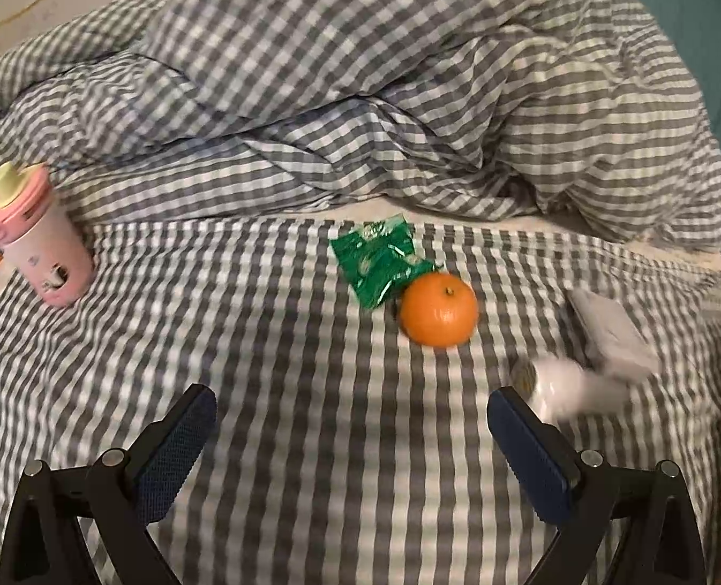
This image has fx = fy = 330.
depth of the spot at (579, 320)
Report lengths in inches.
9.1in.

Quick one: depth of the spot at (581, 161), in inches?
8.5in.

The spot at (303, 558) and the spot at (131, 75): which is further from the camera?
The spot at (131, 75).

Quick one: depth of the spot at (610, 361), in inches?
7.0in.

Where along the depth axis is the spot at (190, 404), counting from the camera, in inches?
3.5in.

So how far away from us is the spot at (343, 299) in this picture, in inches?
10.1in.

